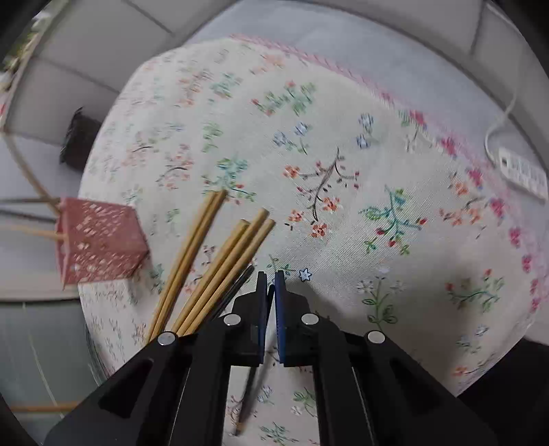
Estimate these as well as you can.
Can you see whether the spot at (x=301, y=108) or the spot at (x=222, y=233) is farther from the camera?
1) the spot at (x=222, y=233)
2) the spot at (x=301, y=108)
1
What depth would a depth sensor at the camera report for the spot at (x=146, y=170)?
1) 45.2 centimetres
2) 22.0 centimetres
2
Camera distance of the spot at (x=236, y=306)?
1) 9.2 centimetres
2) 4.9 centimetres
1
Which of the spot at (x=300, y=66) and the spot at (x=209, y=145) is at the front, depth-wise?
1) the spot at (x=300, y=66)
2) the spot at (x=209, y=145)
1
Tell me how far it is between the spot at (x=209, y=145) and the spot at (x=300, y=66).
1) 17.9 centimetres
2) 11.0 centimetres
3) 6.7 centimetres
2
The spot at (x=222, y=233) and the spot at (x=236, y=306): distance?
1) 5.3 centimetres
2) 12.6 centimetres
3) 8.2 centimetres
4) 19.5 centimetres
3
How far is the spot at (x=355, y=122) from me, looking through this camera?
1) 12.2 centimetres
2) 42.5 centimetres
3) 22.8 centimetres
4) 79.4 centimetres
1
